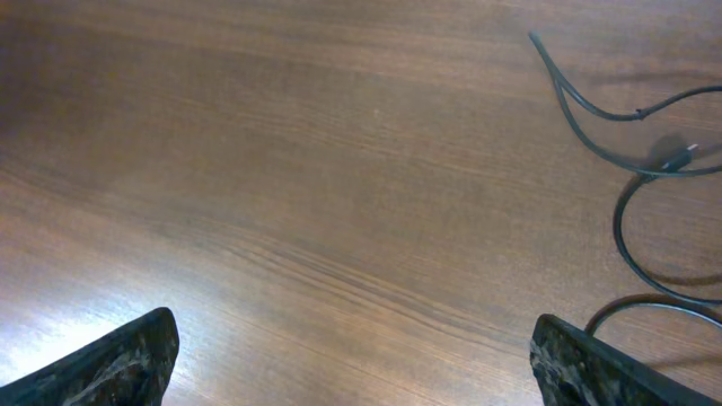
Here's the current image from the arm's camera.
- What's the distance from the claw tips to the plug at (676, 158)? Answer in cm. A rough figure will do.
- roughly 43 centimeters
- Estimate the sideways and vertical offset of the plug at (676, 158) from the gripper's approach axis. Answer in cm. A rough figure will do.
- right 32 centimeters and down 4 centimeters
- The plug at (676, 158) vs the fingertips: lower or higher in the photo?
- higher
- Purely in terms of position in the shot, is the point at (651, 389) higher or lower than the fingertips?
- lower
